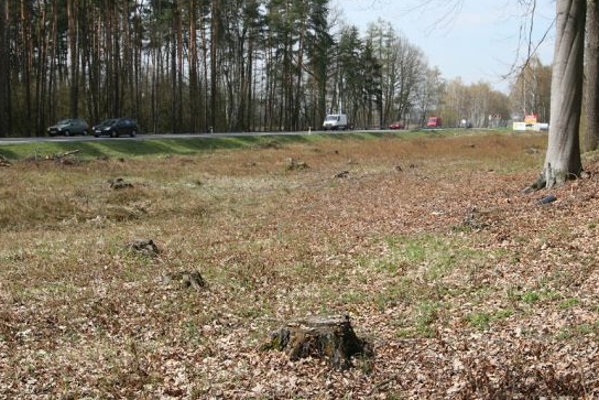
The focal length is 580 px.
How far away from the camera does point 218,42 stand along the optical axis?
201ft

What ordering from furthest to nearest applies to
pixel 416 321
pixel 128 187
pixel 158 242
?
pixel 128 187
pixel 158 242
pixel 416 321

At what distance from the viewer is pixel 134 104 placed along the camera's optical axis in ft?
186

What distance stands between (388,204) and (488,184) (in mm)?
3545

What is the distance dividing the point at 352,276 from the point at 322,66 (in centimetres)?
6441

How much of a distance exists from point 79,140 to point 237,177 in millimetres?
15187

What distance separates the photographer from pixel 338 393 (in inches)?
245

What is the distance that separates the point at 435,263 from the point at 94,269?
6.56m

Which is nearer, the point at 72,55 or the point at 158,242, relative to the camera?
the point at 158,242

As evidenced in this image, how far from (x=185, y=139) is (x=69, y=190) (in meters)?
22.4

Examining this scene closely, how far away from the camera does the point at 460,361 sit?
6.49m

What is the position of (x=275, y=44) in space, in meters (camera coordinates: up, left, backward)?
(17.56, 2.67, -65.90)

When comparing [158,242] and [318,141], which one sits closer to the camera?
[158,242]

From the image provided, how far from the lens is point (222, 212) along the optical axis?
18713 mm

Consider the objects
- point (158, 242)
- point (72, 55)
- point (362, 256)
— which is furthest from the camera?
point (72, 55)

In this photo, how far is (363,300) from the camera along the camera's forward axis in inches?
359

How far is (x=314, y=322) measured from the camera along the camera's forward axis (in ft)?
24.2

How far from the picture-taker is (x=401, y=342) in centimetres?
736

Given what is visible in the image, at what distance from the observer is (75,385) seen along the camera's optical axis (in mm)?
6686

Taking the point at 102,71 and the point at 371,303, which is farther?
the point at 102,71

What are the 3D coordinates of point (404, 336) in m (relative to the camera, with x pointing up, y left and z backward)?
(-1.76, -1.36, -7.52)

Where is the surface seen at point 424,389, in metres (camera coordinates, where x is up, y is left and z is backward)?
(-1.97, -1.30, -6.05)

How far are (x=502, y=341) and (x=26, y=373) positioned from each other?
18.6 feet
